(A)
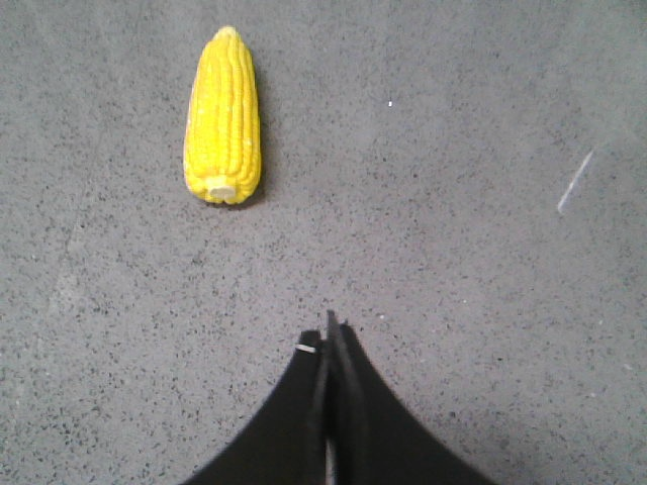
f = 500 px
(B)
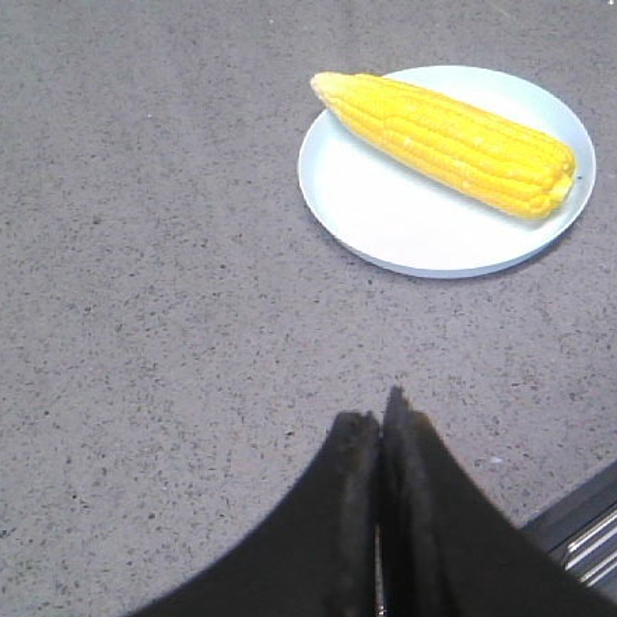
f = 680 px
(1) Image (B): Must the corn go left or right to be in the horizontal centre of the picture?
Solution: Left.
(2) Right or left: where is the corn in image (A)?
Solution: Left.
